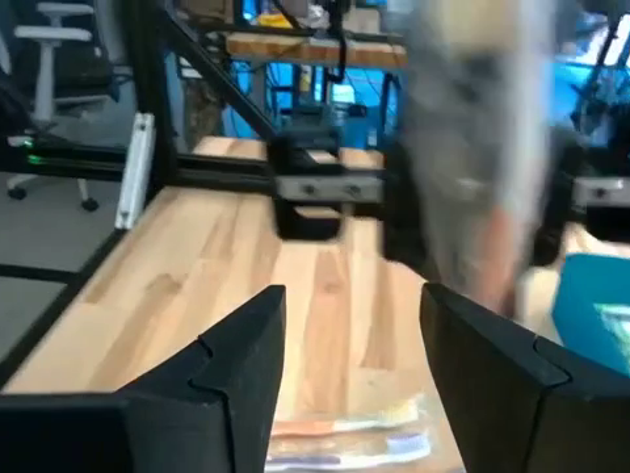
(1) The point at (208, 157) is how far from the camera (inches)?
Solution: 26 in
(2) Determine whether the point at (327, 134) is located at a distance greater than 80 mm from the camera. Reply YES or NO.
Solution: YES
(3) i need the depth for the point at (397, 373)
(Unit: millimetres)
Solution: 373 mm
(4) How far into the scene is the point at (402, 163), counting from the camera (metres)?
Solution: 0.17 m
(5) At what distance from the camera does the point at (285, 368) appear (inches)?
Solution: 15 in
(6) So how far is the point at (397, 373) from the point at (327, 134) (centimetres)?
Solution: 26 cm
